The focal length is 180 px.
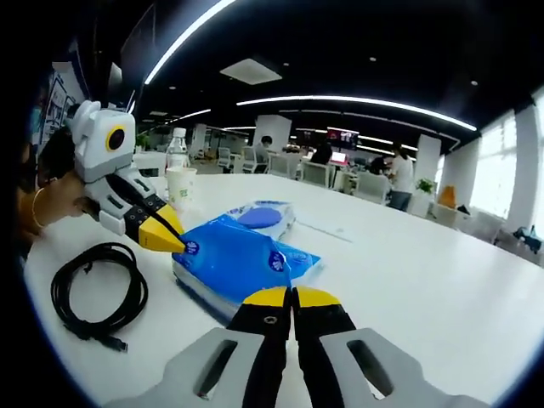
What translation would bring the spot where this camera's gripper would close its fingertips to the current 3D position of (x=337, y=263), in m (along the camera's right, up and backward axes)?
(0.061, -0.033, -0.135)

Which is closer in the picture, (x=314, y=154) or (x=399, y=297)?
(x=399, y=297)

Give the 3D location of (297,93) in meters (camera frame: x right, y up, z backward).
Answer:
(0.165, 2.980, -4.102)

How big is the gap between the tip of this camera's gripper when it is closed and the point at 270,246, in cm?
4.0

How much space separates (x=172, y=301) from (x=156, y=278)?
0.04 meters

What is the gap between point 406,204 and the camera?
266.3 cm

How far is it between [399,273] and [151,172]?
223.6 cm

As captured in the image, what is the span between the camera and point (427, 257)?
1.020 feet

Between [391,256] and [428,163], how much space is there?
18.964 ft

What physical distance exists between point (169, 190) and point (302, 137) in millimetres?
4310

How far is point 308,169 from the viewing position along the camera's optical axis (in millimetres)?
2651

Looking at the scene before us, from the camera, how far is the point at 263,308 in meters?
0.08

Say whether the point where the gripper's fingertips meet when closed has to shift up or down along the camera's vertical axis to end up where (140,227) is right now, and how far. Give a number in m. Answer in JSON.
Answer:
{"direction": "up", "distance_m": 0.037}

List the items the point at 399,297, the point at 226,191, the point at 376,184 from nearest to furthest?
1. the point at 399,297
2. the point at 226,191
3. the point at 376,184

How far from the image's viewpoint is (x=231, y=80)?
3.48 m

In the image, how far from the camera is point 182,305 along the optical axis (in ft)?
0.42

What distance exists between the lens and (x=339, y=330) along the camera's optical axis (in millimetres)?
61

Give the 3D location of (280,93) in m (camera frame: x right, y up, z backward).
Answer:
(-0.267, 3.042, -4.183)

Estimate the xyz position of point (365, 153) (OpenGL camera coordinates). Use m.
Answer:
(2.175, 1.544, -4.759)

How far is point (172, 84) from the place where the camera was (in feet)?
10.65

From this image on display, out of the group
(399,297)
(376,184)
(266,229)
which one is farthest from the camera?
(376,184)

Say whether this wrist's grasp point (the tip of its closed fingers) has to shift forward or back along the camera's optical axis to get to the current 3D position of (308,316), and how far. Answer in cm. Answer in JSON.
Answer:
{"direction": "back", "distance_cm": 5.4}

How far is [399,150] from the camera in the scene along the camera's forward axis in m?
2.67

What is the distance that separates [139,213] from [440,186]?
5.99 m

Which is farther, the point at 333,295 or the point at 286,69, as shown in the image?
the point at 286,69

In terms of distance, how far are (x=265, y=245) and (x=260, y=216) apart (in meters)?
0.21

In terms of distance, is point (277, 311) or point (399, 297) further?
point (399, 297)
